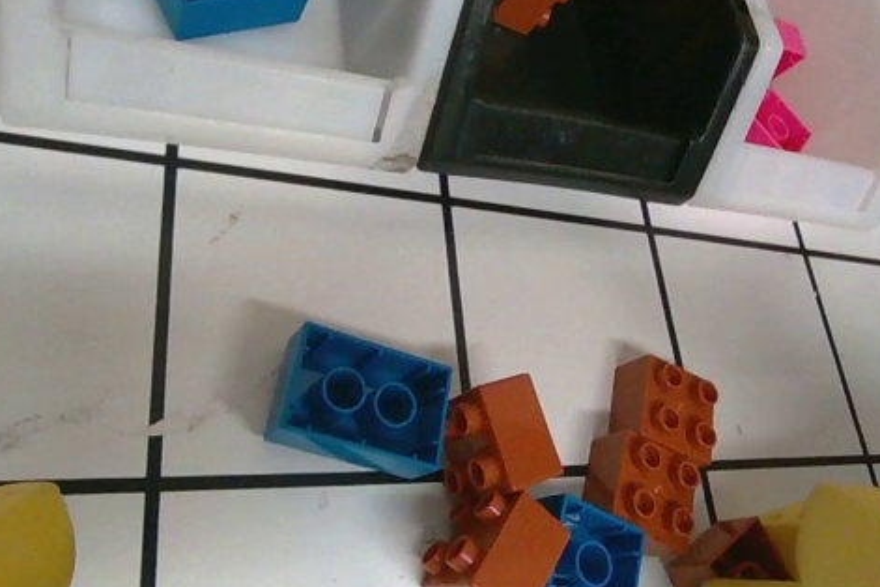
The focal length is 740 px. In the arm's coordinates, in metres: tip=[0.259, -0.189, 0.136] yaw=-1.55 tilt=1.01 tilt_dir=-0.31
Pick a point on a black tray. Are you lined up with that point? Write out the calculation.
Black tray: pixel (576, 156)
Spot straight below the gripper: (211, 574)
Offset right in the image ≈ 0.103 m
Offset up in the image ≈ 0.139 m
Image right, in the arm's axes = (cos(yaw), sin(yaw)) = (cos(-1.55), sin(-1.55)) = (0.021, -1.000)
Image up, in the arm's axes = (-sin(yaw), cos(yaw)) = (1.000, 0.021)
Move = offset right × image right + offset up × image up = 0.103 × (0.021, -1.000) + 0.139 × (1.000, 0.021) = (0.141, -0.100) m
Goal = tip + move = (0.259, -0.189) + (0.141, -0.100) = (0.400, -0.289) m
Length of the move = √(0.141² + (-0.100)²) = 0.173 m
Lined up (within 0.02 m)? 0.173 ≥ 0.02, so no
